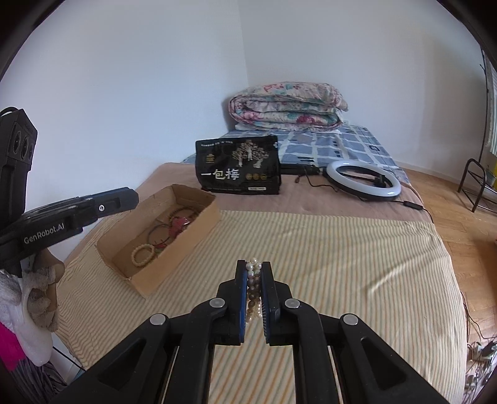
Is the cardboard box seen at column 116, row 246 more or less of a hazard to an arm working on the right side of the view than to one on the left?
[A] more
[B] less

B

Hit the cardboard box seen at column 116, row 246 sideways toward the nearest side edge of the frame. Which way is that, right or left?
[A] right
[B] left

B

